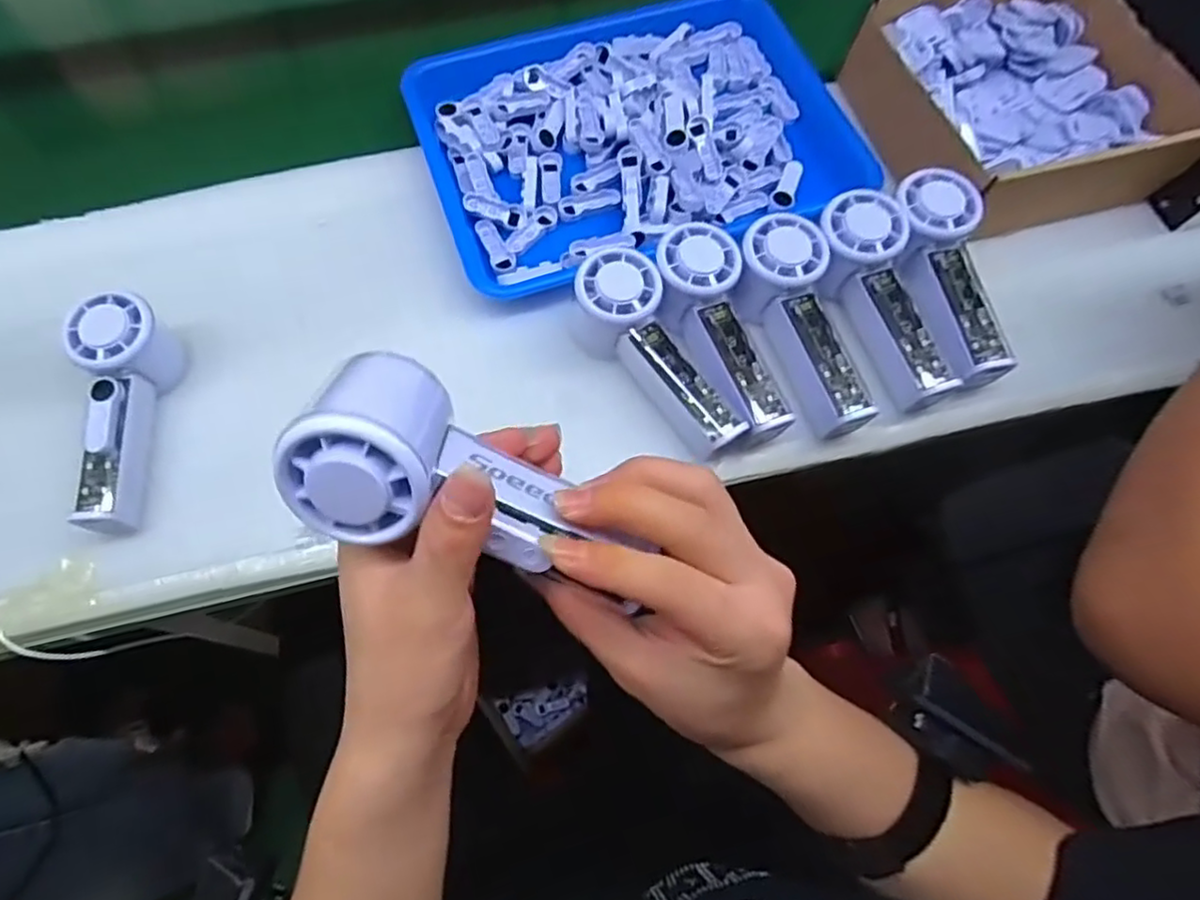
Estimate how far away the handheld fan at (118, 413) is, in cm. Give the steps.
Endpoints: (123, 292), (132, 533)
Actual size ≈ 15.9 cm
Size in pixels = √((132 − 123)² + (533 − 292)²) = 241 px
Focal length ≈ 660 px
Depth = focal length × actual size ÷ size in pixels = 660 × 15.9 ÷ 241 = 43.5 cm
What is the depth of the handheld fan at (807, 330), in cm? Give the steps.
Endpoints: (764, 216), (831, 438)
Actual size ≈ 15.9 cm
Size in pixels = √((831 − 764)² + (438 − 216)²) = 232 px
Depth = focal length × actual size ÷ size in pixels = 660 × 15.9 ÷ 232 = 45.2 cm
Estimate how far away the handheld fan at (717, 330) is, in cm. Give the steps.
Endpoints: (684, 224), (755, 444)
Actual size ≈ 15.8 cm
Size in pixels = √((755 − 684)² + (444 − 224)²) = 231 px
Depth = focal length × actual size ÷ size in pixels = 660 × 15.8 ÷ 231 = 45.1 cm
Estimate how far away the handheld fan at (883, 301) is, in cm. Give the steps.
Endpoints: (844, 193), (918, 410)
Actual size ≈ 16.0 cm
Size in pixels = √((918 − 844)² + (410 − 193)²) = 229 px
Depth = focal length × actual size ÷ size in pixels = 660 × 16.0 ÷ 229 = 46.1 cm
